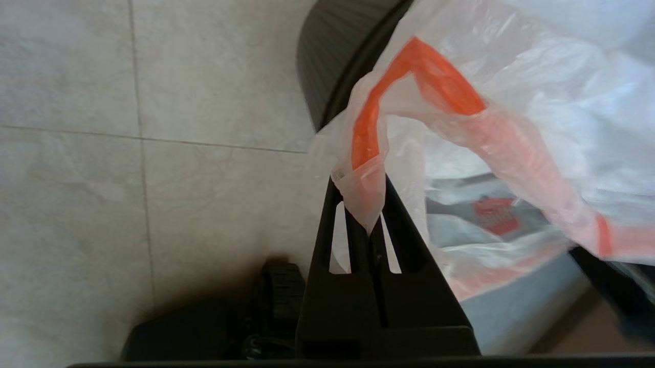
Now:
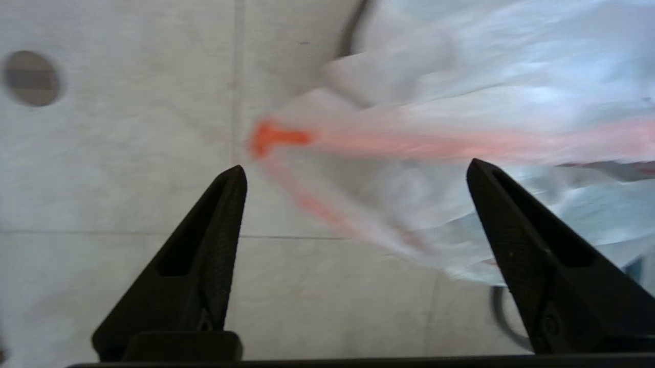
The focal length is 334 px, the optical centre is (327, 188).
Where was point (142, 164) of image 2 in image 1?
[17, 49]
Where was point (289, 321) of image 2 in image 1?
[204, 219]
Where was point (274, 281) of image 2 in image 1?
[187, 184]
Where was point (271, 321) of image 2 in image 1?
[187, 219]
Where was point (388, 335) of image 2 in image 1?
[297, 234]
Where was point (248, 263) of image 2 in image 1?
[159, 166]
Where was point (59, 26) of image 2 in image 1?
out of view
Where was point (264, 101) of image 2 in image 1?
out of view
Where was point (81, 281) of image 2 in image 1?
out of view
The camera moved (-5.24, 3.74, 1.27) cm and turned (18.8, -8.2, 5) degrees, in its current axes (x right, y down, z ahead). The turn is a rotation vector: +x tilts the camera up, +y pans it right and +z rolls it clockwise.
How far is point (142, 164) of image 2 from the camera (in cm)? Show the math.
In image 1: (17, 49)
Lens distortion: small
Corrected for the turn = (17, 49) rotated by (-18.8, 8.2, -5) degrees = (106, 194)
Parallax in x = 106 − 142 = -36 px
Pixels from centre = 106 − 327 = -221 px
Depth = (focal length × move right − pixels from centre × move ahead) ÷ parallax = (334 × (-5.24) − (-221) × 1.27) ÷ (-36) = (-1750.16 − (-280.67)) ÷ (-36) = -1469.49 ÷ (-36) = 40.8 cm
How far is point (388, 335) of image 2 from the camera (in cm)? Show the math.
In image 1: (297, 234)
Lens distortion: small
Corrected for the turn = (297, 234) rotated by (-18.8, 8.2, -5) degrees = (354, 356)
Parallax in x = 354 − 388 = -34 px
Pixels from centre = 354 − 327 = 27 px
Depth = (focal length × move right − pixels from centre × move ahead) ÷ parallax = (334 × (-5.24) − 27 × 1.27) ÷ (-34) = (-1750.16 − 34.29) ÷ (-34) = -1784.45 ÷ (-34) = 52.5 cm
